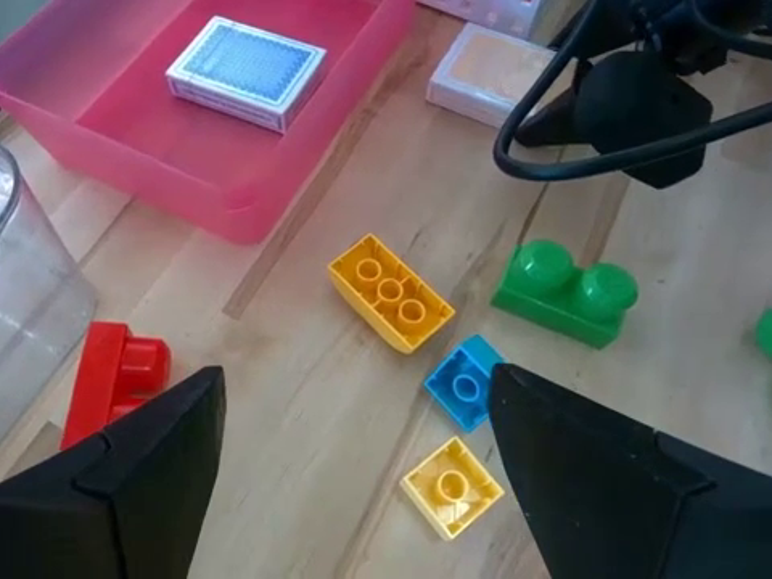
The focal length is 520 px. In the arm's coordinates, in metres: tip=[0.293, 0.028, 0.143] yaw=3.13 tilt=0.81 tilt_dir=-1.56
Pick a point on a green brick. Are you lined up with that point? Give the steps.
Green brick: pixel (574, 299)
Where the gripper would land if lowered vertically: (344, 480)
Gap right in the image ~ 0.118 m
Gap up in the image ~ 0.083 m
Image right, in the arm's axes = (cos(yaw), sin(yaw)) = (cos(3.13), sin(3.13)) = (-1.000, 0.012)
Image up, in the arm's axes = (-sin(yaw), cos(yaw)) = (-0.012, -1.000)
Move = gap right * image right + gap up * image up = 0.118 * (-1.000, 0.012) + 0.083 * (-0.012, -1.000) = (-0.119, -0.082) m
Goal = tip + move = (0.293, 0.028) + (-0.119, -0.082) = (0.174, -0.054) m
Distance to move = sqrt((-0.119)**2 + (-0.082)**2) = 0.145 m
Lined up (within 0.02 m)? 0.145 >= 0.02, so no
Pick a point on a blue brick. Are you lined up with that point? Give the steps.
Blue brick: pixel (457, 383)
Where the gripper would land if lowered vertically: (344, 480)
Gap right in the image ~ 0.055 m
Gap up in the image ~ 0.042 m
Image right, in the arm's axes = (cos(yaw), sin(yaw)) = (cos(3.13), sin(3.13)) = (-1.000, 0.012)
Image up, in the arm's axes = (-sin(yaw), cos(yaw)) = (-0.012, -1.000)
Move = gap right * image right + gap up * image up = 0.055 * (-1.000, 0.012) + 0.042 * (-0.012, -1.000) = (-0.056, -0.041) m
Goal = tip + move = (0.293, 0.028) + (-0.056, -0.041) = (0.237, -0.013) m
Distance to move = sqrt((-0.056)**2 + (-0.041)**2) = 0.069 m
Lined up (within 0.02 m)? 0.069 >= 0.02, so no
